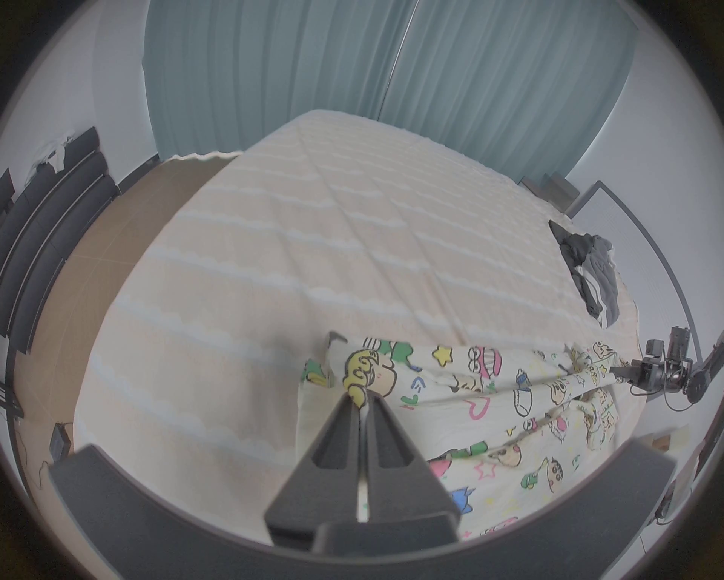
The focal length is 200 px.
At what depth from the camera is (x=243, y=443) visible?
11.1cm

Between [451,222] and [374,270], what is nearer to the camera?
[374,270]

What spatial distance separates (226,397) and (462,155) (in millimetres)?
1250

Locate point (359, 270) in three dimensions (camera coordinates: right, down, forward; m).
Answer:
(-0.003, -0.022, 0.224)

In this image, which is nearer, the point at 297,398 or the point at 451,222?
the point at 297,398

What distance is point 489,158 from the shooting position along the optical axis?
43.06 inches

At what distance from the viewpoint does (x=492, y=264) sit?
32.3 centimetres

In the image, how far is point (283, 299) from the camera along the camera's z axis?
0.617ft

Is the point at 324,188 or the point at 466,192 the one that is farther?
the point at 466,192

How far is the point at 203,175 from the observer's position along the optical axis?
97.2 centimetres

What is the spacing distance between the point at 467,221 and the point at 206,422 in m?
0.522

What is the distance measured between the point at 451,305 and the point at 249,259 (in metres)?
0.244

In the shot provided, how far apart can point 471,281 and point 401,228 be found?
0.137 m

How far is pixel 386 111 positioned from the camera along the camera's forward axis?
2.974 feet

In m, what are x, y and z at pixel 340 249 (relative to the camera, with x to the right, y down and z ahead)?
(-0.027, -0.050, 0.240)

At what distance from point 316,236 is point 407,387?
0.666 feet

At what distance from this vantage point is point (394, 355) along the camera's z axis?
170mm

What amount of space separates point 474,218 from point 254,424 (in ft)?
1.747

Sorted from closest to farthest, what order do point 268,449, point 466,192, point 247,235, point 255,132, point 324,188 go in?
point 268,449 < point 247,235 < point 324,188 < point 466,192 < point 255,132

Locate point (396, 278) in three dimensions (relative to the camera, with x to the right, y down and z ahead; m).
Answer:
(0.042, -0.014, 0.231)

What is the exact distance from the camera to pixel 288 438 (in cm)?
12.3

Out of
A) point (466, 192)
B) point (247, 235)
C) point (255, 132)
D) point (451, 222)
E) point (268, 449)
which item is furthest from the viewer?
point (255, 132)

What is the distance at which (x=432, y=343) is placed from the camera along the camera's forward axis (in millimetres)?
192
